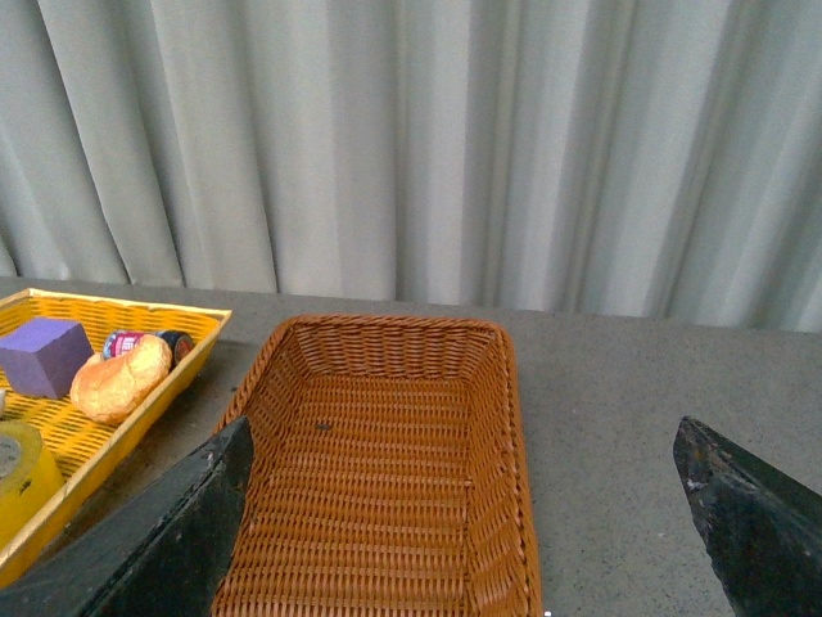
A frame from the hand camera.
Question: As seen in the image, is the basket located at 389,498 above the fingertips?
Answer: Nope

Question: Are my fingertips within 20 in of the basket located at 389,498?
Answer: Yep

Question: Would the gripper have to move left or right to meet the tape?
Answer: Left

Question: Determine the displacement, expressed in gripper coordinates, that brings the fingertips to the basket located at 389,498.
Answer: Left 1.0 in / down 10.5 in / forward 8.2 in

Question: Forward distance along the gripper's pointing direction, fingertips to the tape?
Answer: About 7.3 in

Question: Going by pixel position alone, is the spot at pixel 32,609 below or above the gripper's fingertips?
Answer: Below

